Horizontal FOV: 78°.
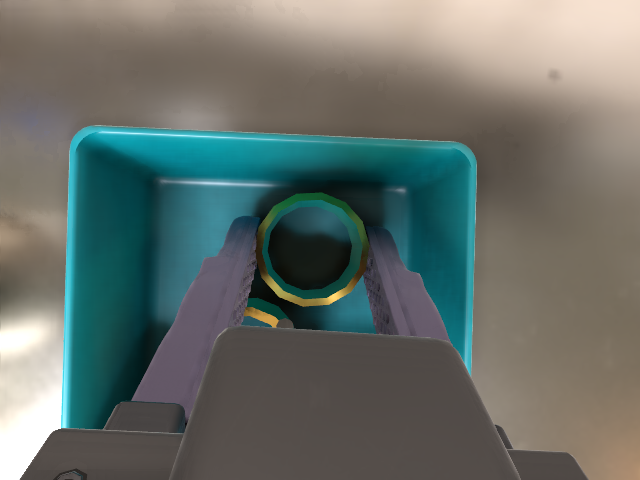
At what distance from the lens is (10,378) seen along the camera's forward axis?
173 millimetres

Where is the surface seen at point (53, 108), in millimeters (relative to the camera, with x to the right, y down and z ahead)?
(-118, -58, 174)

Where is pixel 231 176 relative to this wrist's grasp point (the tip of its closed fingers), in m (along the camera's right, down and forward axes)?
(-0.035, -0.027, 0.004)

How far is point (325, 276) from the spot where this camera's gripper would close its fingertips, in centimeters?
2.0

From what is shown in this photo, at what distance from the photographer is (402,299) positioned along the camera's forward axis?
0.381 ft

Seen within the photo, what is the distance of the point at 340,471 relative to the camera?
0.110ft

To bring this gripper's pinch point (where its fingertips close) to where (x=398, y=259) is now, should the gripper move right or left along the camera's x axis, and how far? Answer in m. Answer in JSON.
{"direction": "right", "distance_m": 0.032}

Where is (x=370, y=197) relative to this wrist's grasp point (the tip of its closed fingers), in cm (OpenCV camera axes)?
(2.7, -1.9, 1.1)

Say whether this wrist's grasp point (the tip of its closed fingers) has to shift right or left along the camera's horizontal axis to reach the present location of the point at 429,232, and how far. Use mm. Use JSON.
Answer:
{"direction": "right", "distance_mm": 48}

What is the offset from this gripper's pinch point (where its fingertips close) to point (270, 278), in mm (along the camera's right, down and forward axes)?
(-15, 15, -21)

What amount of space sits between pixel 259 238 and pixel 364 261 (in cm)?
4.1

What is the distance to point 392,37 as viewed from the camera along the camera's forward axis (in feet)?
0.60

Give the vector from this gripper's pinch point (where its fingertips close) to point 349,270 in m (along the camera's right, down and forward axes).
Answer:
(0.016, 0.013, -0.003)

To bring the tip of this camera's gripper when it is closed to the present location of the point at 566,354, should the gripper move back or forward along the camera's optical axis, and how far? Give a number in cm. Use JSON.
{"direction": "forward", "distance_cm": 2.0}

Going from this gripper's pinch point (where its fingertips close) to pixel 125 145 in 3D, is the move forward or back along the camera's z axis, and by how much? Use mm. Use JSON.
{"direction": "back", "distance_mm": 36}

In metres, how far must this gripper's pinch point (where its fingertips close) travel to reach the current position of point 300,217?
0.01

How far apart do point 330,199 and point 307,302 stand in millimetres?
40

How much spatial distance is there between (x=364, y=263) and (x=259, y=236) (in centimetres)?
4.1

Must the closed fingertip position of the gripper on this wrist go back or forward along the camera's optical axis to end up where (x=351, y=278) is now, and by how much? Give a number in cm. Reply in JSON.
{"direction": "back", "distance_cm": 1.9}

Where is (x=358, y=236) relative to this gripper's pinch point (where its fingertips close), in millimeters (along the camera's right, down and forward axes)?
(19, -1, -17)
